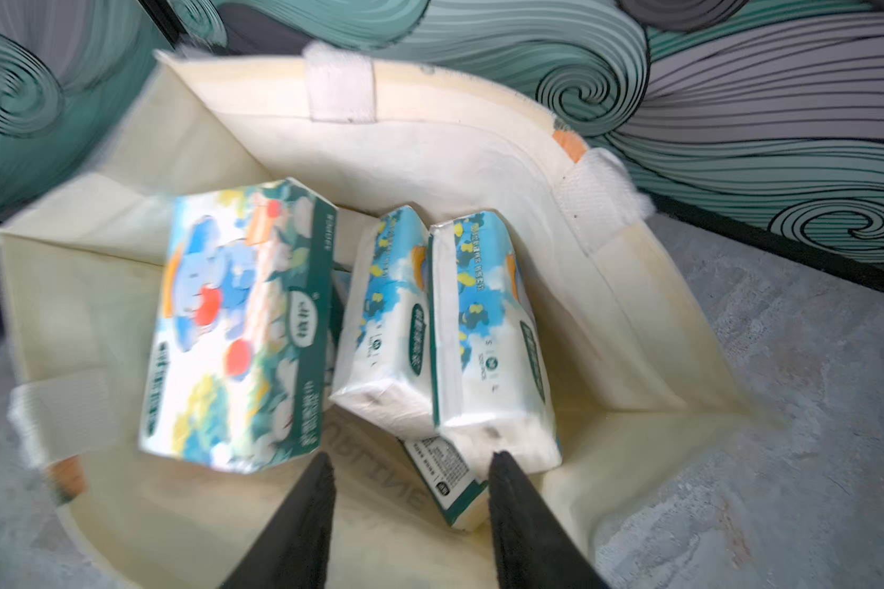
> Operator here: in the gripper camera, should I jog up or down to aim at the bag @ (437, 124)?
up
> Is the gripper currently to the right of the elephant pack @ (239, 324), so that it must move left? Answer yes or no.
yes
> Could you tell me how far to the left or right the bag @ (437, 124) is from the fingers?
right by 1.7 cm
